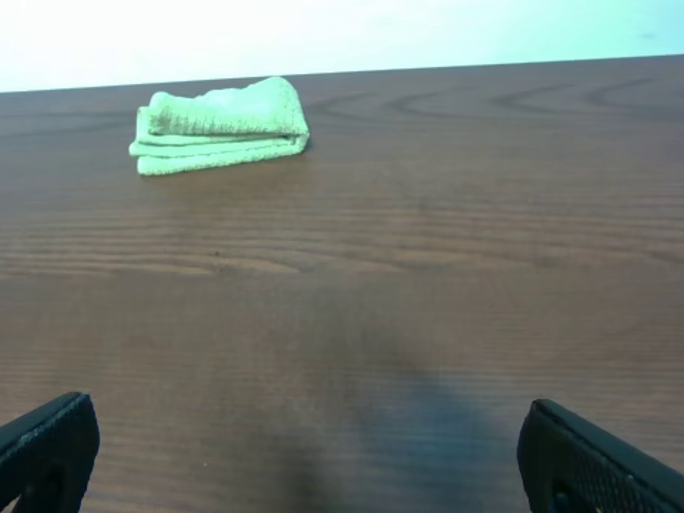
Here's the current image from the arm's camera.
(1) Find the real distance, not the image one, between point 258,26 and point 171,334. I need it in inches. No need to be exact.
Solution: 17 in
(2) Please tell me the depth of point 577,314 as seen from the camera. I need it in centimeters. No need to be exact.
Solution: 29 cm
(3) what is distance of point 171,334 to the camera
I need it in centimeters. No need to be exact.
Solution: 28 cm
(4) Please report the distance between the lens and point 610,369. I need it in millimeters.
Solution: 264 mm
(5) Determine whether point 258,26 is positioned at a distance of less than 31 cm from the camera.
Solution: no
